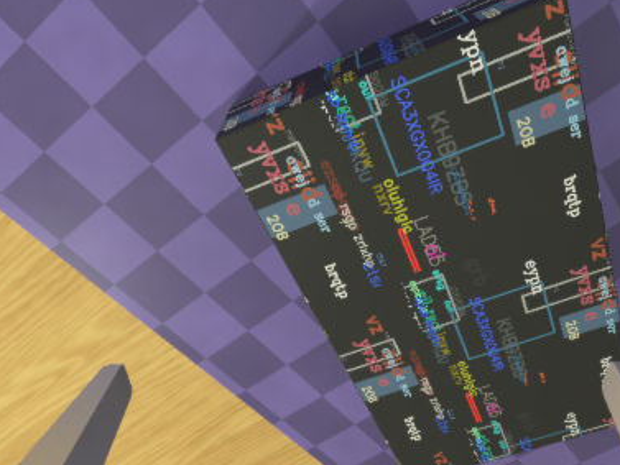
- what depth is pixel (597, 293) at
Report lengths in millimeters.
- Approx. 266 millimeters
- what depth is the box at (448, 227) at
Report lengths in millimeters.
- Approx. 252 millimeters
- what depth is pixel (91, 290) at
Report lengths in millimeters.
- Approx. 1193 millimeters
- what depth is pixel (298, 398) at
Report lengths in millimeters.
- Approx. 374 millimeters
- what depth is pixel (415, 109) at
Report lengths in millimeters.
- Approx. 228 millimeters
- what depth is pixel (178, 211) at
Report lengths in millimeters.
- Approx. 310 millimeters
